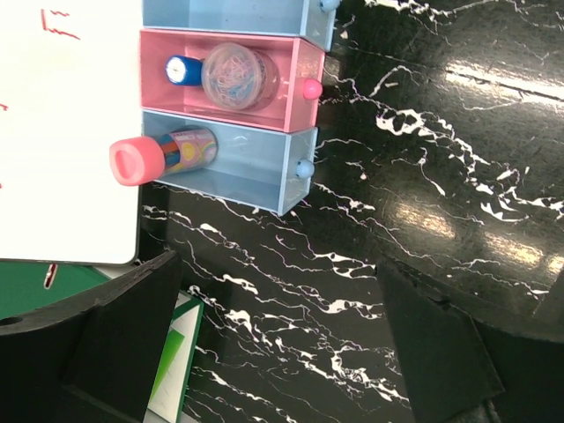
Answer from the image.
deeper object, pixel (368, 63) vs pixel (338, 207):
pixel (338, 207)
camera-to-pixel (112, 154) distance (mm):
294
sensor-to-pixel (304, 234) distance (mm):
396
